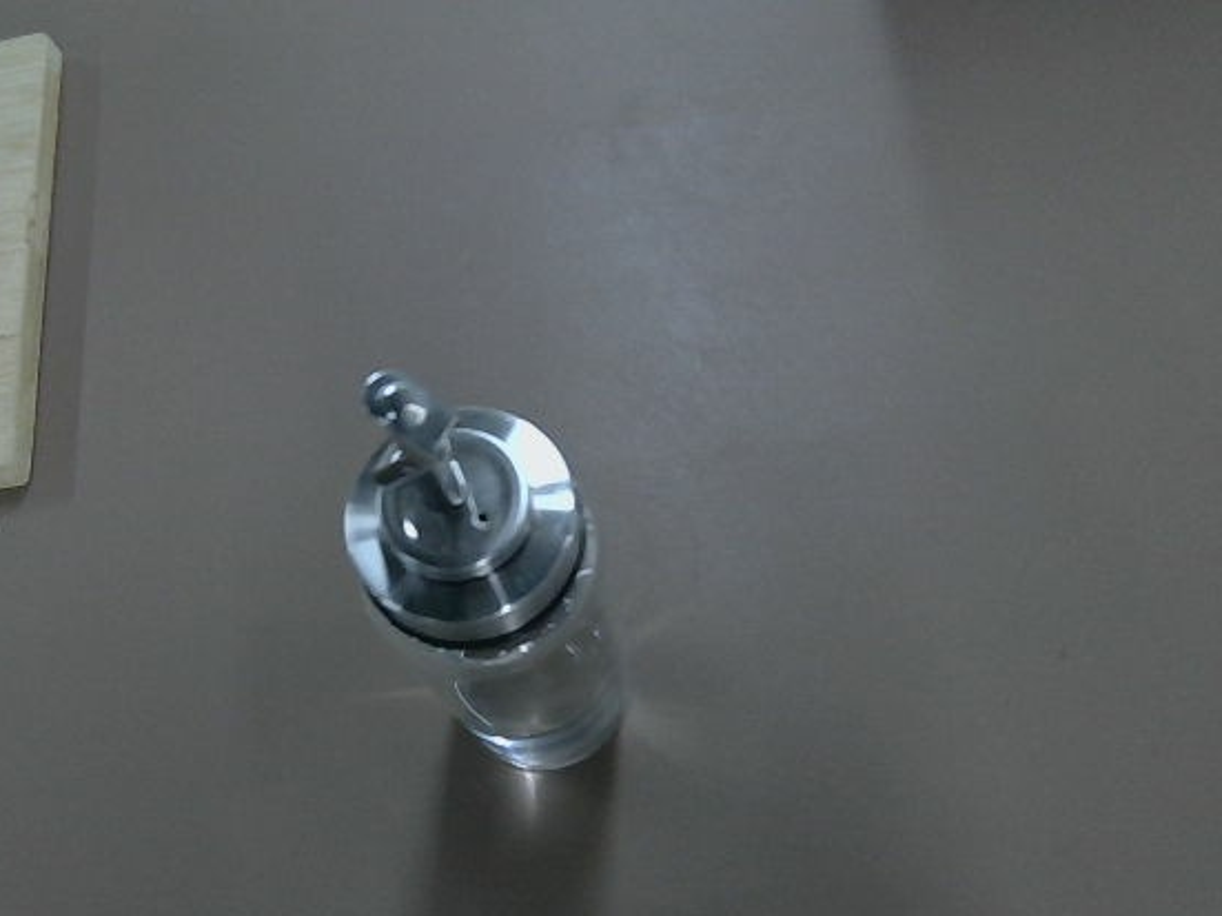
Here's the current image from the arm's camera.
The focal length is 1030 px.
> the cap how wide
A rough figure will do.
roughly 5 cm
